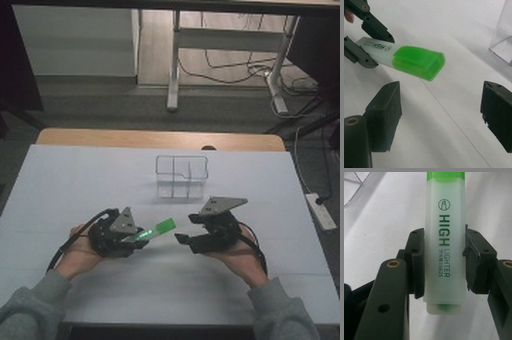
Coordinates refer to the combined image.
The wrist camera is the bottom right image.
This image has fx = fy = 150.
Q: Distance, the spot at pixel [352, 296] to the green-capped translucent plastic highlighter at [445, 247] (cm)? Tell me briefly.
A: Straight line: 4.9 cm.
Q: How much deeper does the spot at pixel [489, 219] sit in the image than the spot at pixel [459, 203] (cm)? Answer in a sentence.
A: That's about 8.1 cm.
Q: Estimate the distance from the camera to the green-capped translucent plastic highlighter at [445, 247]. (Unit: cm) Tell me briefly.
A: Around 8.1 cm.
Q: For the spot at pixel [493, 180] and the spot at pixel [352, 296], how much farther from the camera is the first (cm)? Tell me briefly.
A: Close to 12.1 cm.
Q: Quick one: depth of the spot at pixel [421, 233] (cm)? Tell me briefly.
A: Estimated at 9.1 cm.
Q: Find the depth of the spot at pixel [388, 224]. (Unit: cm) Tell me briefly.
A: Close to 18.2 cm.
